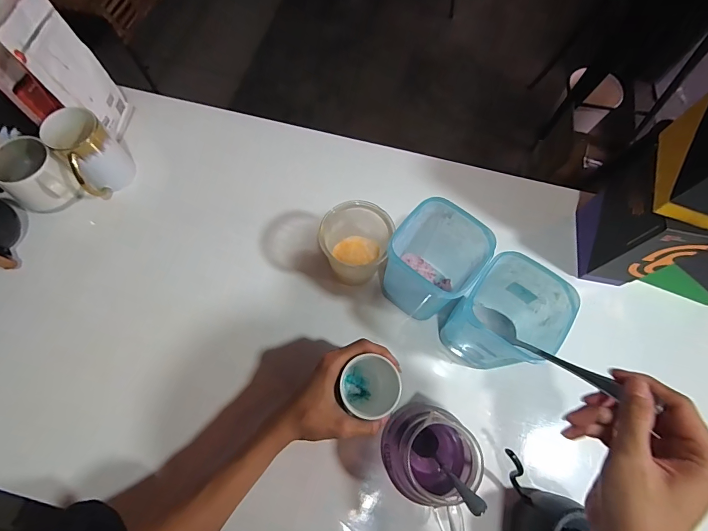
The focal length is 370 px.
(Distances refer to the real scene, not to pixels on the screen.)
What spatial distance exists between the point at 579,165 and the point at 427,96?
2.871ft

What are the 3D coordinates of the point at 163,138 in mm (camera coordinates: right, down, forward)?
(-306, -204, 596)

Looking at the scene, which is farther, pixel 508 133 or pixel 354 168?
pixel 508 133

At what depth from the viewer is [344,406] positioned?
377 mm

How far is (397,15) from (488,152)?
2.579ft

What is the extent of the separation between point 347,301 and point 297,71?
5.244 feet

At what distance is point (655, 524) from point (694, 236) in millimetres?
309

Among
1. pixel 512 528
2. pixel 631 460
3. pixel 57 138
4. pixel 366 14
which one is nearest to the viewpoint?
pixel 631 460

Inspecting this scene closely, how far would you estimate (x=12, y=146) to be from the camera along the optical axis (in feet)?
1.625

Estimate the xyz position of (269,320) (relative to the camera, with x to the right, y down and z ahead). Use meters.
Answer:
(-0.114, 0.074, 0.501)

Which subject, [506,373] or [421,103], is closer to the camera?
[506,373]

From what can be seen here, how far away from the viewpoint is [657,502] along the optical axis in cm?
23.1

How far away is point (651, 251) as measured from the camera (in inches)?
16.82

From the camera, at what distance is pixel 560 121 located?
52.55 inches

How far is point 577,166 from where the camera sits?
1342 millimetres

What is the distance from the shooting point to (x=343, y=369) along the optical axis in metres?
0.384

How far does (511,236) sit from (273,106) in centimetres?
150.6

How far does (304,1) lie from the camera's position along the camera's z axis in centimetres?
165.8

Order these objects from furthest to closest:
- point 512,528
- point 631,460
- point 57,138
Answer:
point 57,138, point 512,528, point 631,460

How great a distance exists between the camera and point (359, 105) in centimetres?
189.4

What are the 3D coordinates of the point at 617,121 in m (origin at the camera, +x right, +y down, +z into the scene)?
(1.121, -0.614, 1.577)

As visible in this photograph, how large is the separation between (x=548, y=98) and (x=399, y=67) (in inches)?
28.42

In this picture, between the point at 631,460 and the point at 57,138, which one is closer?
the point at 631,460
